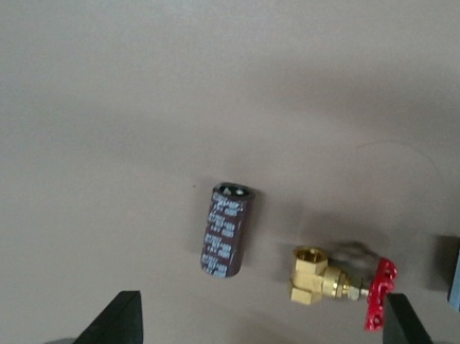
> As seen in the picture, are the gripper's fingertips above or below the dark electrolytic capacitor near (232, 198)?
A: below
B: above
A
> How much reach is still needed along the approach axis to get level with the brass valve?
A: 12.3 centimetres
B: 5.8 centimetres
A
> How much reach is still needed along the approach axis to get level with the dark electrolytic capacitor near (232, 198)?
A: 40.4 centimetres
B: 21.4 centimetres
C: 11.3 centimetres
C
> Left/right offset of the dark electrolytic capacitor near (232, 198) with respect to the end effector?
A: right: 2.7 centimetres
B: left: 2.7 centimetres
B
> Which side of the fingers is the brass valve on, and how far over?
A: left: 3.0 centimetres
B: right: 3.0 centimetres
B
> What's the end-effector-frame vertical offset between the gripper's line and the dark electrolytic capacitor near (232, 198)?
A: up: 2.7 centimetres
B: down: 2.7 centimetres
A
